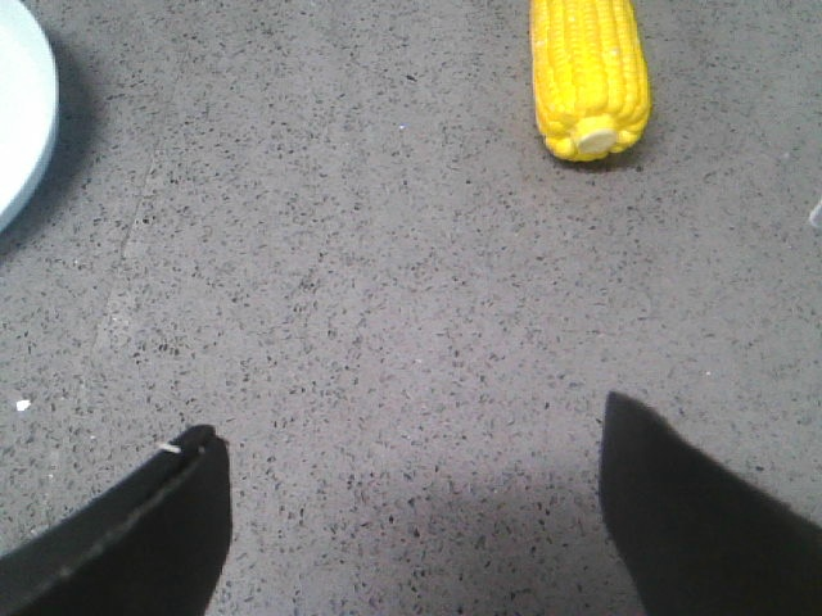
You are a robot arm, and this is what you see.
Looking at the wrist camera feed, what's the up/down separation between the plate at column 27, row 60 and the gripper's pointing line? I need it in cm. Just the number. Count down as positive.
-6.8

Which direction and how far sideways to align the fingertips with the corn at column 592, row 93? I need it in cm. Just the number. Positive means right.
7.6

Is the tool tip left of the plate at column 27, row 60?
nope

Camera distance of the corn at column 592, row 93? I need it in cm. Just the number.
27.4

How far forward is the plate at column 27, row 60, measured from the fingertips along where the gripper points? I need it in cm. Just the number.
25.3

